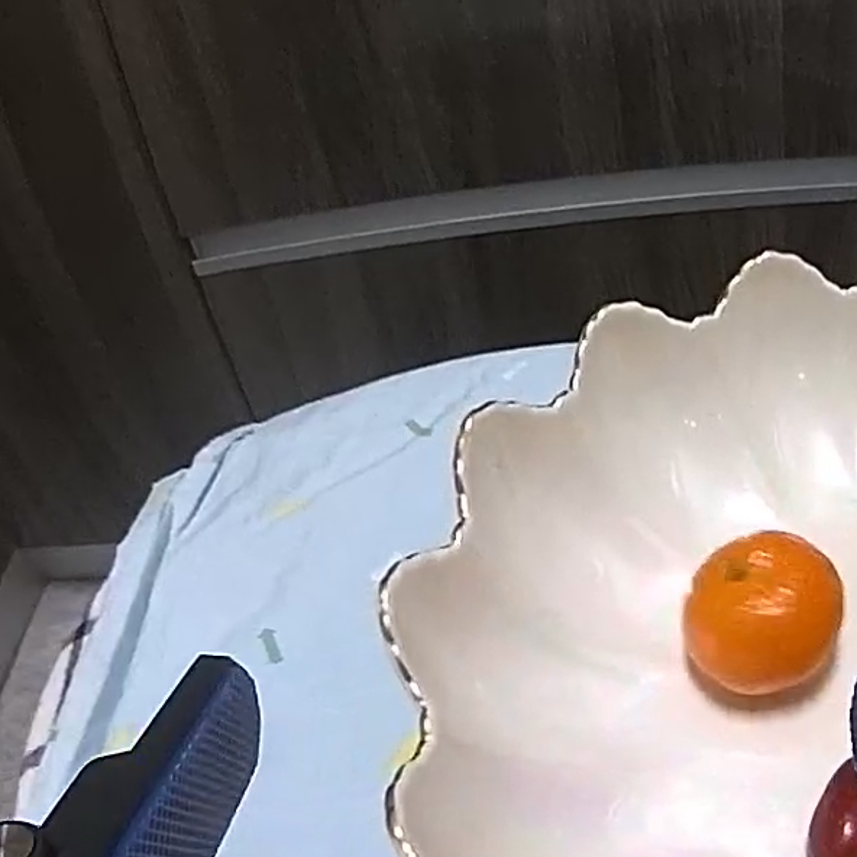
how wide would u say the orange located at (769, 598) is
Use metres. 0.045 metres.
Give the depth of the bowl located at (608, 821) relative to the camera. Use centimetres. 21.8 centimetres.
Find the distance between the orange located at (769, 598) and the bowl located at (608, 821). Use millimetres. 74 millimetres.
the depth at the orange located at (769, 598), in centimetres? 23.4 centimetres.
